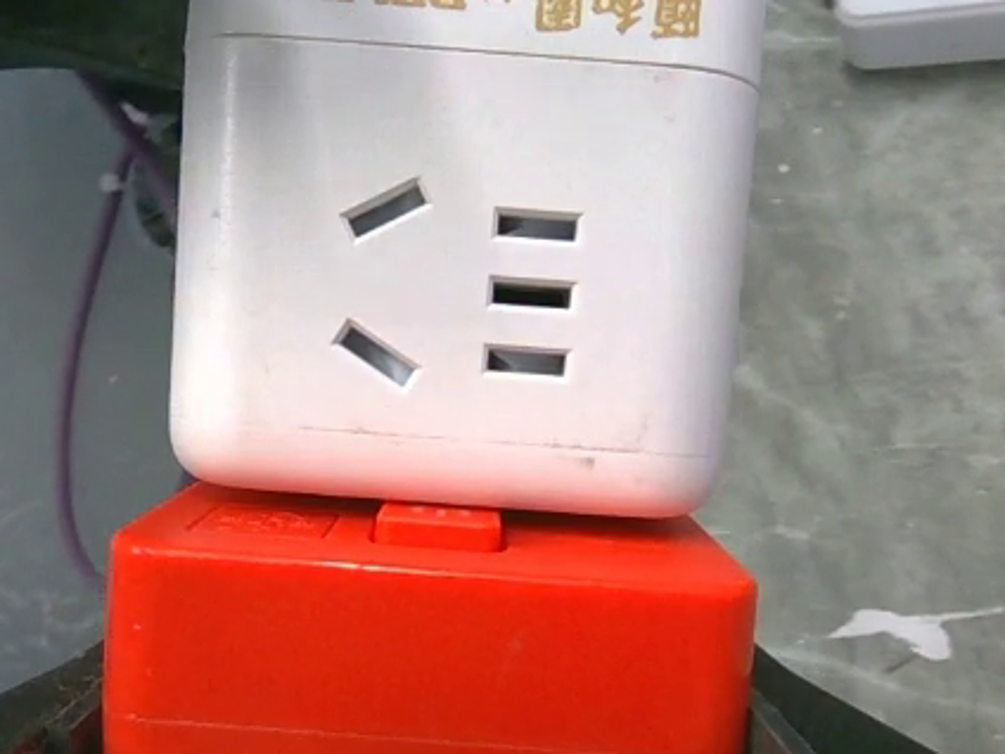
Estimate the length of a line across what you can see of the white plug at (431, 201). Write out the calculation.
Physical span: about 5.3 cm
Endpoints: (182, 183), (745, 224)
Span in pixels = sqrt((745 - 182)^2 + (224 - 183)^2) = 564 px
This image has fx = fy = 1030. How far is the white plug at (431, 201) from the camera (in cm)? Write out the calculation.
Distance = focal length * physical span / span in pixels = 1030 * 5.3 / 564 = 9.7 cm
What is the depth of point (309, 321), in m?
0.10
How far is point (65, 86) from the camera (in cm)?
50.1
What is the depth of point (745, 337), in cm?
33.1
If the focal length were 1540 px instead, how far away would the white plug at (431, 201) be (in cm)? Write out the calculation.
Distance = focal length * physical span / span in pixels = 1540 * 5.3 / 564 = 14.5 cm
